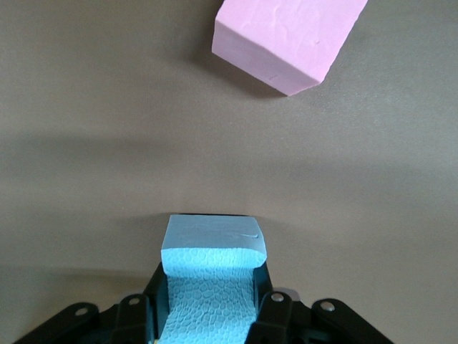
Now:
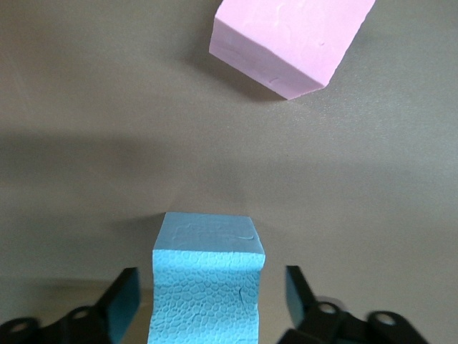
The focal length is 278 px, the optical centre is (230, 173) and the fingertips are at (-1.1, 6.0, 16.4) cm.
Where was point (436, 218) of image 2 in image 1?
[436, 210]
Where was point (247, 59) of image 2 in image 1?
[247, 58]
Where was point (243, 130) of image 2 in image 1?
[245, 126]
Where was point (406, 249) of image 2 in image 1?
[407, 239]
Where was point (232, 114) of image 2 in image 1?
[235, 110]
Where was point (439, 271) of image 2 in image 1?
[439, 262]
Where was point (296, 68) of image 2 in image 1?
[293, 66]
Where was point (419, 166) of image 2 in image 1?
[418, 159]
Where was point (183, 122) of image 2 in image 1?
[188, 119]
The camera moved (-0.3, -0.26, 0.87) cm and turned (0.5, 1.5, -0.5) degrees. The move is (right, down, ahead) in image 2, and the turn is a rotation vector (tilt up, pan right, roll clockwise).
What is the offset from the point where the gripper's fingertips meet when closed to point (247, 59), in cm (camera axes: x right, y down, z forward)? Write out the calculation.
Same point in image 1: (247, 58)
Lens distortion: small
Without the rotation = (247, 58) rotated by (-0.5, -1.5, 0.5) degrees = (241, 61)
Disparity in x = 241 − 247 = -6 px, too small to triangulate
Depth by eye ≈ 15.5 cm
Right of the camera = (x − centre x) × depth ÷ focal length = (247 − 230) × 15.5 ÷ 278 = 0.9 cm
Down from the camera = (y − centre y) × depth ÷ focal length = (59 − 173) × 15.5 ÷ 278 = -6.4 cm
From the fingertips = (right, down, depth) − fingertips = (0.9, -6.4, 15.5) − (-1.1, 6.0, 16.4) = (2.0, -12.4, -0.9) cm
Between the fingers? no
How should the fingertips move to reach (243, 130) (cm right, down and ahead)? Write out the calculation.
Same point in image 1: (245, 126)
Lens distortion: small
Without the rotation = (245, 126) rotated by (-0.5, -1.5, 0.5) degrees = (238, 129)
Disparity in x = 238 − 243 = -5 px, too small to triangulate
Depth by eye ≈ 19.1 cm
Right of the camera = (x − centre x) × depth ÷ focal length = (243 − 230) × 19.1 ÷ 278 = 0.9 cm
Down from the camera = (y − centre y) × depth ÷ focal length = (130 − 173) × 19.1 ÷ 278 = -3.0 cm
From the fingertips = (right, down, depth) − fingertips = (0.9, -3.0, 19.1) − (-1.1, 6.0, 16.4) = (2.0, -9.0, 2.7) cm
Between the fingers? no
